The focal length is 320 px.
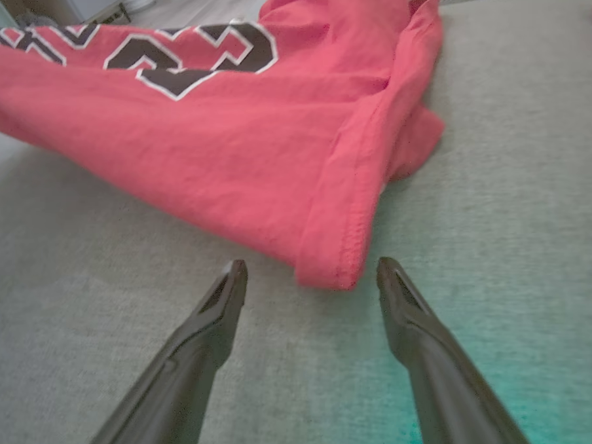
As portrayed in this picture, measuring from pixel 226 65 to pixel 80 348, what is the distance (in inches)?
7.38

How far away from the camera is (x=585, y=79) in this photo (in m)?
0.156

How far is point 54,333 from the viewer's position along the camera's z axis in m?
0.144

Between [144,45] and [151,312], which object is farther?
[144,45]

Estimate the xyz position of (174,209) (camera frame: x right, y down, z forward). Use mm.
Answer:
(-52, -5, 141)

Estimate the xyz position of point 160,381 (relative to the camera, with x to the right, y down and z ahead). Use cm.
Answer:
(-2.8, 3.3, 6.6)

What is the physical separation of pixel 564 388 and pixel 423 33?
0.193 m

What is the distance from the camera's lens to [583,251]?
104mm

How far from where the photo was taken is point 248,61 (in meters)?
0.224

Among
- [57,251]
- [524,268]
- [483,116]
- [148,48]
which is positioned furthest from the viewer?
[148,48]

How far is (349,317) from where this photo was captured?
0.112 meters

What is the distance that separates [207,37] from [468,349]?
24.0cm

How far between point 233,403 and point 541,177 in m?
0.145

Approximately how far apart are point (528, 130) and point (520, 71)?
0.177 ft

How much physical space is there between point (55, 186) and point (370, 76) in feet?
0.699

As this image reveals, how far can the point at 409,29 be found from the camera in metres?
0.207

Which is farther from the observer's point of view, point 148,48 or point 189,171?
point 148,48

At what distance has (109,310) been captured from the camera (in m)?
0.143

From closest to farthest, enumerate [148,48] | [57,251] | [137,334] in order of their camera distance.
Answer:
[137,334] < [57,251] < [148,48]

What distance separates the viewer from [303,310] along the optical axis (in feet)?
0.389

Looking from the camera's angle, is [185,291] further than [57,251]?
No

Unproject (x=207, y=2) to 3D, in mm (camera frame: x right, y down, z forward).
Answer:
(-566, -1408, 2167)

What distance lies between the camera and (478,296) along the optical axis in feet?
0.344
